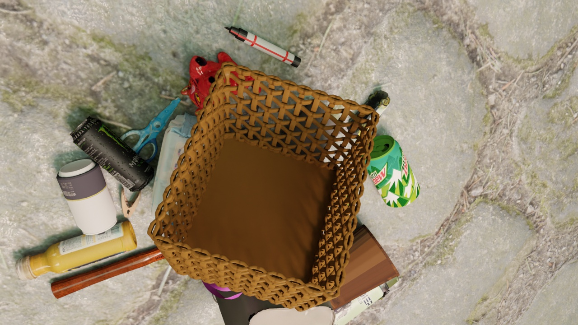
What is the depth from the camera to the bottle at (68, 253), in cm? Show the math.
Opposite edges: (16, 272), (134, 233)
Physical size parallel to the image plane ≈ 21.5 cm
Size in the image = √((134 − 16)² + (272 − 233)²) = 124 px
Focal length ≈ 410 px
Depth = focal length × physical size / size in the image = 410 × 21.5 / 124 = 71.1 cm
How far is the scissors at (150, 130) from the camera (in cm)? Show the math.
Opposite edges: (121, 139), (180, 98)
Physical size parallel to the image plane ≈ 12.2 cm
Size in the image = √((180 − 121)² + (139 − 98)²) = 72 px
Depth = focal length × physical size / size in the image = 410 × 12.2 / 72 = 69.5 cm
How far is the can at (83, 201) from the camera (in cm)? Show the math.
Opposite edges: (73, 161), (103, 232)
Physical size parallel to the image plane ≈ 12.7 cm
Size in the image = √((103 − 73)² + (232 − 161)²) = 77 px
Depth = focal length × physical size / size in the image = 410 × 12.7 / 77 = 67.6 cm
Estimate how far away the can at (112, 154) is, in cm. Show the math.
Opposite edges: (79, 125), (146, 185)
Physical size parallel to the image plane ≈ 14.7 cm
Size in the image = √((146 − 79)² + (185 − 125)²) = 90 px
Depth = focal length × physical size / size in the image = 410 × 14.7 / 90 = 67.0 cm
